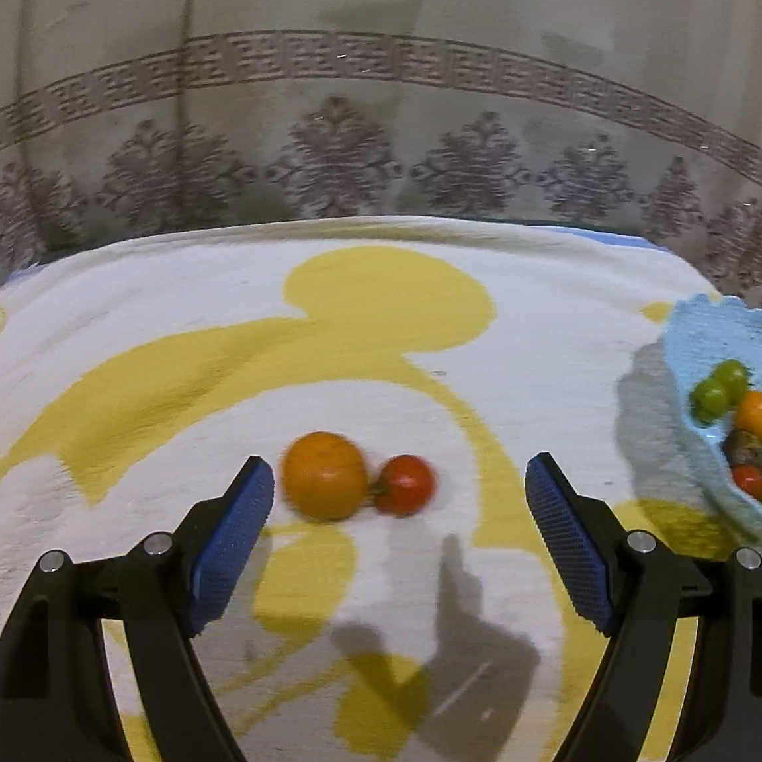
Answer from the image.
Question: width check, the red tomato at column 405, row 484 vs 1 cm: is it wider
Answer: Yes.

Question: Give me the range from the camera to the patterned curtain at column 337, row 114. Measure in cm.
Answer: I'd estimate 34.6 cm.

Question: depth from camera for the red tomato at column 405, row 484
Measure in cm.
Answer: Its depth is about 16.7 cm.

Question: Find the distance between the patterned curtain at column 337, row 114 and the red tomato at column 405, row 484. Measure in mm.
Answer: Looks like 345 mm.

